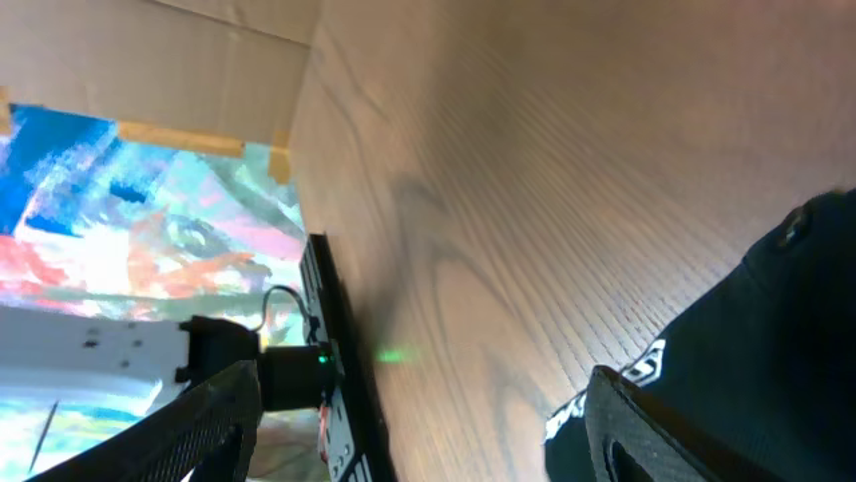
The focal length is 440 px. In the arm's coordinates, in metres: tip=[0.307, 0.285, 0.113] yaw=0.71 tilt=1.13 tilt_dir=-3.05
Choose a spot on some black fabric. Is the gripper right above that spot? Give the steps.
Black fabric: pixel (756, 380)
Going straight down, the gripper lands at: (665, 365)
Gap right in the picture ≈ 0.028 m
Gap up in the picture ≈ 0.001 m
Picture right, in the arm's axes = (cos(yaw), sin(yaw)) = (cos(0.71), sin(0.71)) = (0.758, 0.652)
Picture up, in the arm's axes = (-sin(yaw), cos(yaw)) = (-0.652, 0.758)
Move = gap right × picture right + gap up × picture up = 0.028 × (0.758, 0.652) + 0.001 × (-0.652, 0.758) = (0.021, 0.019) m
Goal = tip + move = (0.307, 0.285) + (0.021, 0.019) = (0.328, 0.304) m
Length of the move = √(0.021² + 0.019²) = 0.028 m
Lined up (within 0.02 m)? 0.028 ≥ 0.02, so no
